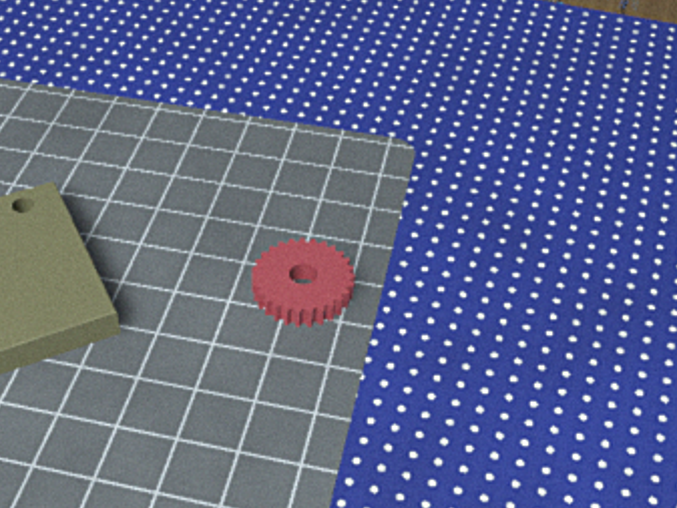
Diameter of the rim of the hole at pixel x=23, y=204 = 0.01 m
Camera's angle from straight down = 45°
